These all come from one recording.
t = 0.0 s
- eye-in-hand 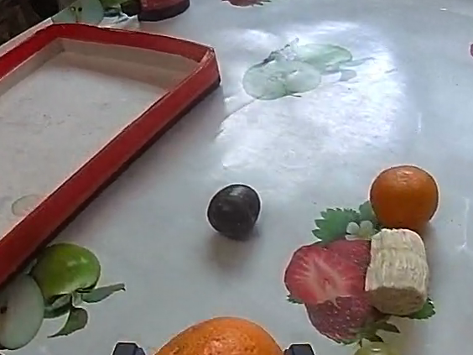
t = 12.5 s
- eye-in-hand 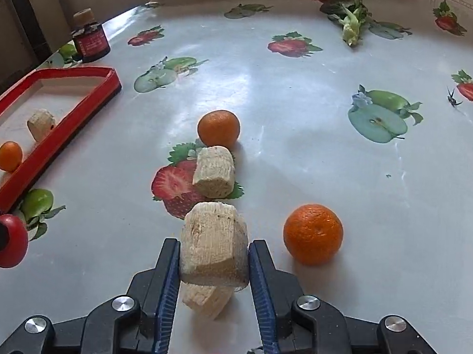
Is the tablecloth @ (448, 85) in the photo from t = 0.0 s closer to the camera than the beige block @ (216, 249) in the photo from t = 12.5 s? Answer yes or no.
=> No.
